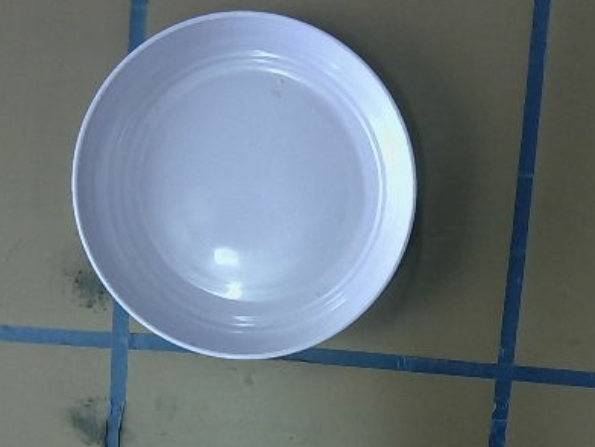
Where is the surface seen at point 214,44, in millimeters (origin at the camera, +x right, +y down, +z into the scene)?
(-47, -103, 420)

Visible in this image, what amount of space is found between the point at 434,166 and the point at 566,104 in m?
0.088

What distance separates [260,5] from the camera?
0.436 m

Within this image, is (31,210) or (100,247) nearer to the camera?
(100,247)

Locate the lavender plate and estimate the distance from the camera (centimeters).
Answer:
[246,183], 43.3 centimeters

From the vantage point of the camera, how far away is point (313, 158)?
0.429 metres

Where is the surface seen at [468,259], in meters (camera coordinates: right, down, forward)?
(0.105, 0.022, 0.424)

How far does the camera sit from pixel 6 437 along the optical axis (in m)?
0.452

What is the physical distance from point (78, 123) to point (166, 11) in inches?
3.42

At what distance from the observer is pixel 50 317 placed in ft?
1.473

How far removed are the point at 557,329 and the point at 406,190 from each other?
0.129 meters

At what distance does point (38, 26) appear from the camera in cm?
44.9

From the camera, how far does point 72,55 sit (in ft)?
1.466

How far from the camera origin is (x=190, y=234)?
43.6 cm

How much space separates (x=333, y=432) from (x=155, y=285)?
14.2 centimetres

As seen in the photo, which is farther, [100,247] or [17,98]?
[17,98]

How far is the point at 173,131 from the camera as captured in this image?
0.434 m
